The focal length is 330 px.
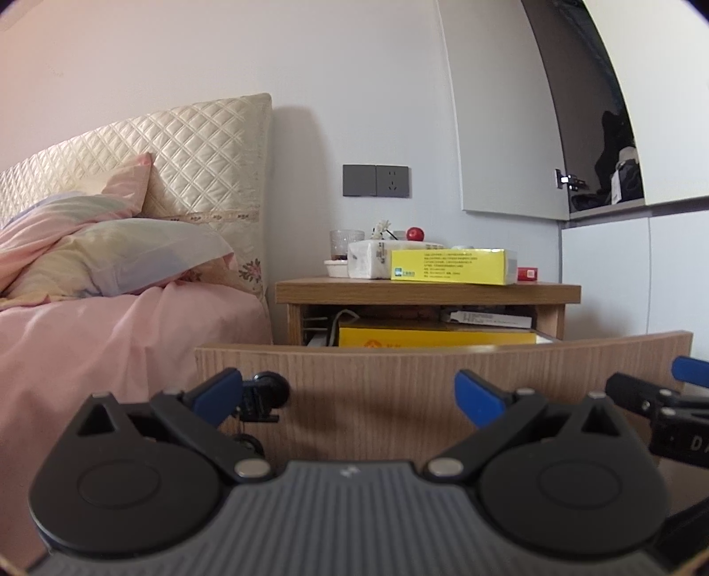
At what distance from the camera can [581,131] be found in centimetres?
76.4

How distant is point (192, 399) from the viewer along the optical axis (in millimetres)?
95

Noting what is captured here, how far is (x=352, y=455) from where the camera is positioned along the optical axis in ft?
0.592

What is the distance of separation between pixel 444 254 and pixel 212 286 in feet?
1.345

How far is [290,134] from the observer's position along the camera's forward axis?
79.4cm

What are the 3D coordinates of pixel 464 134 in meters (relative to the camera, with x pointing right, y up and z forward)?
(0.303, 0.435, 0.779)

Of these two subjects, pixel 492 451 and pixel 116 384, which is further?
pixel 116 384

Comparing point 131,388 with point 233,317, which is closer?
point 131,388

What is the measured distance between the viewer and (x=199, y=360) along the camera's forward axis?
0.179 metres

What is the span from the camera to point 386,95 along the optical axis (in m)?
0.788

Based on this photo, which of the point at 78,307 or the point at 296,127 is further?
the point at 296,127

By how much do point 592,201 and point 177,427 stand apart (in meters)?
1.018

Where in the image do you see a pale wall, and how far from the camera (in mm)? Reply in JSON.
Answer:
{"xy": [355, 89], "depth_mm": 785}

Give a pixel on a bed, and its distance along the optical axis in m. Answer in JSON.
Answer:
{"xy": [89, 346], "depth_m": 0.192}

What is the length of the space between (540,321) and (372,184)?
549 millimetres

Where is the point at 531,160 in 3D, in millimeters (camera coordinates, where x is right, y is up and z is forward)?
(511, 385, 782)

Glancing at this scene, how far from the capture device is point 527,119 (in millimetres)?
769

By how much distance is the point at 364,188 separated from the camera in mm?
810

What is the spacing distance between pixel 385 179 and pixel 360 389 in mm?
727
